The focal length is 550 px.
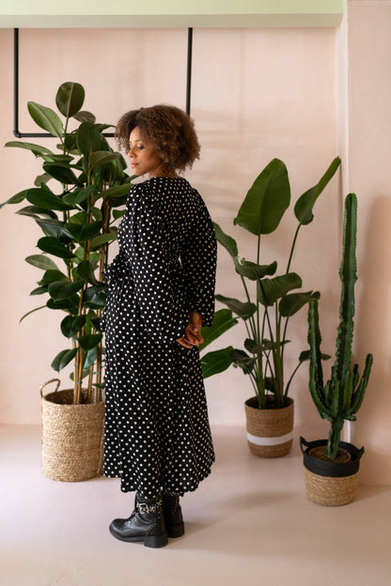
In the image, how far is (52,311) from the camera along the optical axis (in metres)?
3.11

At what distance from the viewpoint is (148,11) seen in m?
2.63

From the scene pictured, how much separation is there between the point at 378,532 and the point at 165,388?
954 millimetres

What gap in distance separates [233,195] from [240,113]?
1.45 feet

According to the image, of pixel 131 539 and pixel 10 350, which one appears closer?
pixel 131 539

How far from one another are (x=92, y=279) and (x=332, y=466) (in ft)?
4.02

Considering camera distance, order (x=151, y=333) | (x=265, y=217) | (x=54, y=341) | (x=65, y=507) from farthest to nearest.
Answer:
(x=54, y=341) > (x=265, y=217) > (x=65, y=507) > (x=151, y=333)

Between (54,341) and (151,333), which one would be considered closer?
(151,333)

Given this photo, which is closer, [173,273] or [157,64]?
[173,273]

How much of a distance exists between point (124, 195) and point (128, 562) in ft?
4.80

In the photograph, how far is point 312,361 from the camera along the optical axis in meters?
2.33

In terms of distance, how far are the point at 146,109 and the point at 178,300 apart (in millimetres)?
671

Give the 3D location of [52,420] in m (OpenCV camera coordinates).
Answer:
(-0.64, 0.57, 2.44)

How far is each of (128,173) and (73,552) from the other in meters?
1.91

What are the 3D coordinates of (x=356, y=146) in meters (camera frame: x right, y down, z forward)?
(0.70, -0.64, 2.40)

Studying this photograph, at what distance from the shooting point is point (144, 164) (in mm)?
1889

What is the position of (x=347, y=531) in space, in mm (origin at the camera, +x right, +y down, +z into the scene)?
(556, 873, 2014)

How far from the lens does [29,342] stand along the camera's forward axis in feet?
10.2

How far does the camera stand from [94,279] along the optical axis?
2.28 metres

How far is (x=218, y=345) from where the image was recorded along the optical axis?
3.08m

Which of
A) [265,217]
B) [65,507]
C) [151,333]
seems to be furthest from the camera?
[265,217]

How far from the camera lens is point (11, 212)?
308 cm

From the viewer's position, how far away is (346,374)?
2.27 metres
